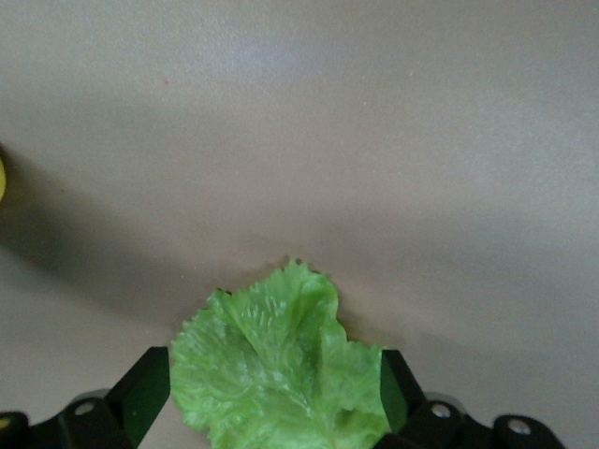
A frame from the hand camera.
Input: Which one is farther, camera-wise: the spot at pixel (571, 367) or the spot at pixel (99, 412)?
Output: The spot at pixel (571, 367).
Input: Which one is farther, camera-wise: the spot at pixel (460, 422) or the lettuce @ (281, 369)?
Output: The lettuce @ (281, 369).
Input: Estimate depth: the spot at pixel (182, 234). Roughly is fine.
Output: 18 centimeters.
Input: Distance of the lettuce @ (281, 369) relative to the spot at pixel (571, 367)? Roughly is fine.
Output: 15 centimeters.
Input: Find the distance between the spot at pixel (14, 296) and the camera. Roughly is fine.
Output: 19 centimeters.
Input: At what distance from the camera does the spot at pixel (424, 273) appear? Roughly is fine.
Output: 18 centimeters.
